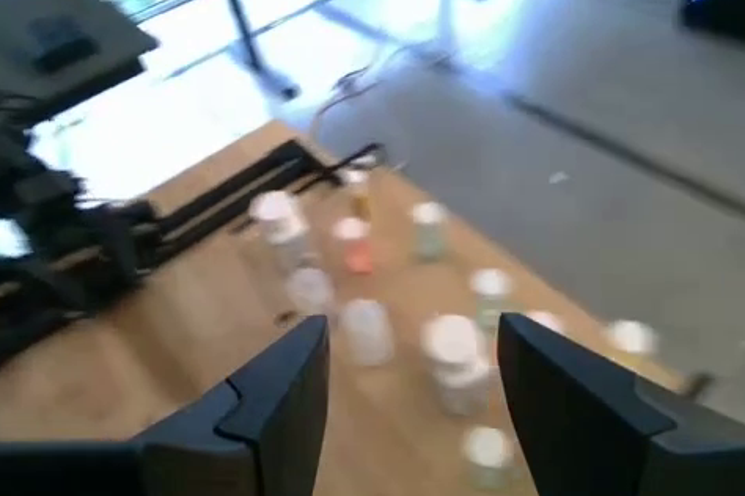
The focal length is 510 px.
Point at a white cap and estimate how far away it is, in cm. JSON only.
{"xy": [491, 280], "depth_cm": 41.5}
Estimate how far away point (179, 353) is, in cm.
65.8
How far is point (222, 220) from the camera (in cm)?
79.8
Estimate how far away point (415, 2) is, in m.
2.917
